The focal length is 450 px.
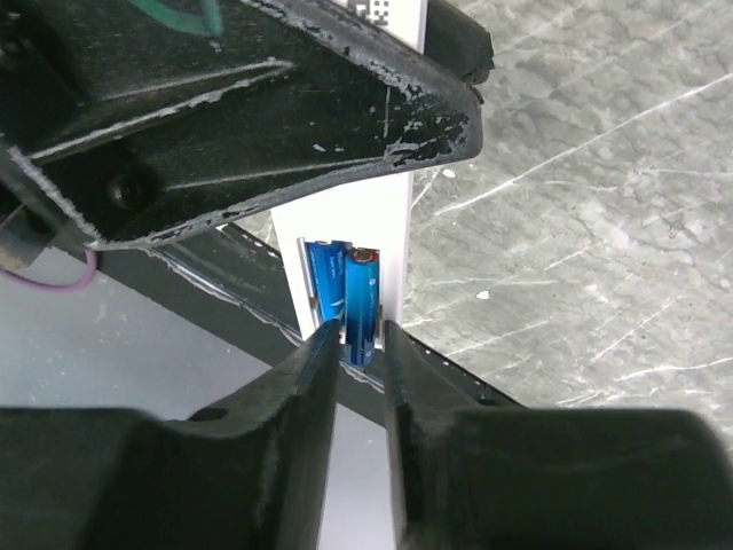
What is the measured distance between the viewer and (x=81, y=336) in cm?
45.0

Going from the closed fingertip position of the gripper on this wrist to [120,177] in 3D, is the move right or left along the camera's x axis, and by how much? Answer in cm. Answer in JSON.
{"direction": "left", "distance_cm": 4.6}

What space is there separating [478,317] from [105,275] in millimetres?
327

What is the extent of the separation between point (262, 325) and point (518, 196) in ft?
0.799

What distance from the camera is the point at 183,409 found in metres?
0.502

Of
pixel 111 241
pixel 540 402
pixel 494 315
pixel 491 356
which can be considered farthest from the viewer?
pixel 540 402

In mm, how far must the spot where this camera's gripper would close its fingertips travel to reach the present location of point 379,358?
265

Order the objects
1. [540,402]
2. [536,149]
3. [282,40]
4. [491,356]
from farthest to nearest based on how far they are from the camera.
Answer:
1. [540,402]
2. [491,356]
3. [536,149]
4. [282,40]

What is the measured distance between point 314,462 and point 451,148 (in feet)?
0.286

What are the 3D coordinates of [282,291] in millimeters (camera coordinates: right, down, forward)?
(-79, 16, 383)

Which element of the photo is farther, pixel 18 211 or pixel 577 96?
pixel 577 96

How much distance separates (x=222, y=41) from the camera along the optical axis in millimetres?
72

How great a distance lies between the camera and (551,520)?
0.095 ft

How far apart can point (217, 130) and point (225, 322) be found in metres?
0.350

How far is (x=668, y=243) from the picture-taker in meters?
0.312

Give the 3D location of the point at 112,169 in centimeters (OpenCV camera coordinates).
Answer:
(-5.2, -2.1, 8.9)

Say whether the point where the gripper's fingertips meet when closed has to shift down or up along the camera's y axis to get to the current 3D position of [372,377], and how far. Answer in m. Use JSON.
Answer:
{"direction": "down", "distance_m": 0.081}

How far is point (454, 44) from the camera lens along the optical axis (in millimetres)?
93

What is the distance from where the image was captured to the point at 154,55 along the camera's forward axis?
75 mm

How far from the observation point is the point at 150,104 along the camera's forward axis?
78mm

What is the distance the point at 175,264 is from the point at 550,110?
1.009 feet

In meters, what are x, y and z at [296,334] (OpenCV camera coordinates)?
(-0.071, 0.055, 0.406)

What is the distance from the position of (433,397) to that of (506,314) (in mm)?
300

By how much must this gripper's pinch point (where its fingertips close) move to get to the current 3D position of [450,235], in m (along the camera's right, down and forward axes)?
(0.061, -0.046, 0.182)

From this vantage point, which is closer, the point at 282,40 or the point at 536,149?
the point at 282,40

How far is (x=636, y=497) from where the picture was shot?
0.097 ft

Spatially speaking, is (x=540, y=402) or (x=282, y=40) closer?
(x=282, y=40)
